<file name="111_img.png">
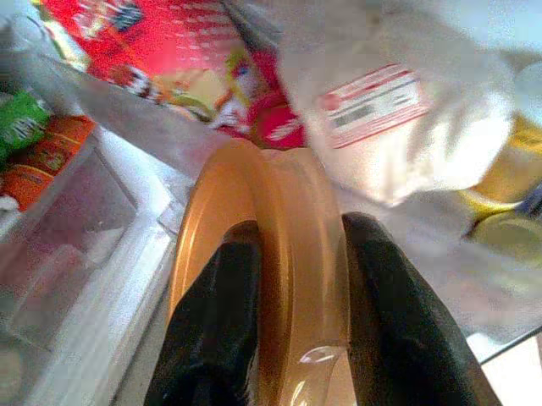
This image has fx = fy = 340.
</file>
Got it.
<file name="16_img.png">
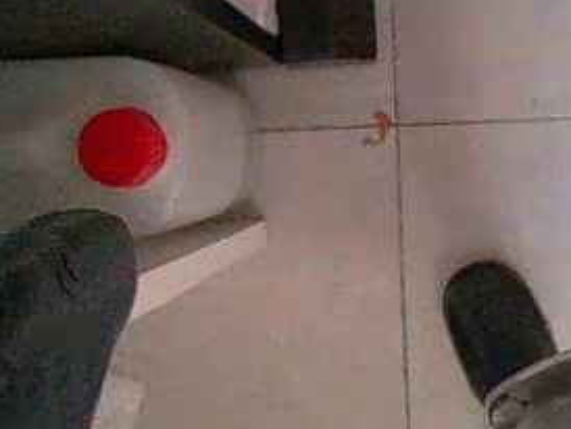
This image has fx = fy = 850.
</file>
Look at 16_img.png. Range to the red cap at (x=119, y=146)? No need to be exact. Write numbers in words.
four hundred sixty-five millimetres

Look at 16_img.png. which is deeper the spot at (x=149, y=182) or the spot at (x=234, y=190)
the spot at (x=234, y=190)

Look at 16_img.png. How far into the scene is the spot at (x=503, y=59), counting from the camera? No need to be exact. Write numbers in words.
six hundred thirty-nine millimetres

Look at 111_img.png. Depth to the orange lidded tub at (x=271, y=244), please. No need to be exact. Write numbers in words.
seventy-eight millimetres

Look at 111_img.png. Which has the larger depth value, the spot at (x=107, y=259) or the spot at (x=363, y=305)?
the spot at (x=107, y=259)

